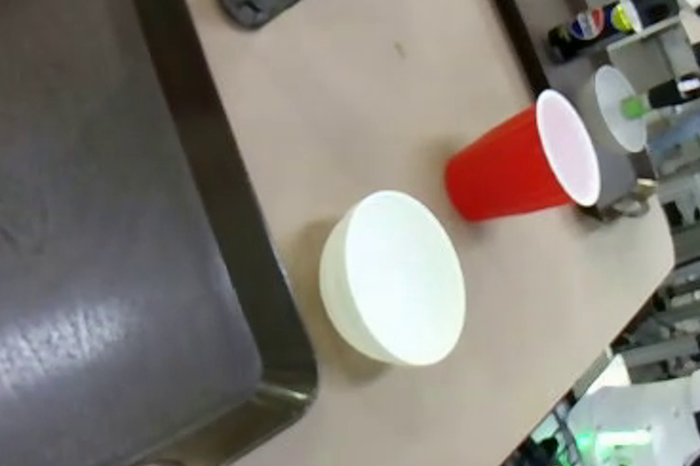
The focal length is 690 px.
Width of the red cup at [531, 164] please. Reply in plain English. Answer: The real-world width of the red cup at [531, 164] is close to 7.9 cm.
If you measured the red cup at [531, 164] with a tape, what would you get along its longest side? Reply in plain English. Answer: Based on the photo, the length of the red cup at [531, 164] is estimated at 12.8 cm.
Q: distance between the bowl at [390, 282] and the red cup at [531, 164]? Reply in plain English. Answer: Measured point to point, the bowl at [390, 282] and the red cup at [531, 164] are 16.7 cm apart.
